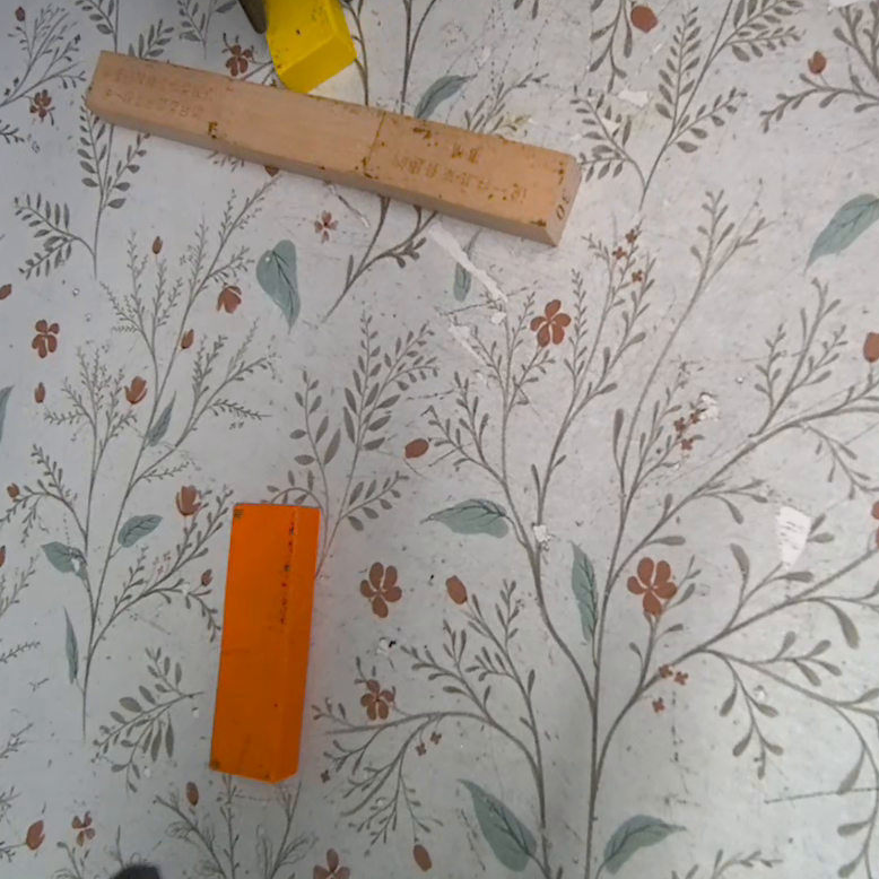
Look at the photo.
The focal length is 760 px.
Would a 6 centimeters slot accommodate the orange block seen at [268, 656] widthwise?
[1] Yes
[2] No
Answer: 1
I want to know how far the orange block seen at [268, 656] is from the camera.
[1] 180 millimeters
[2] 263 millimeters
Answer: 2
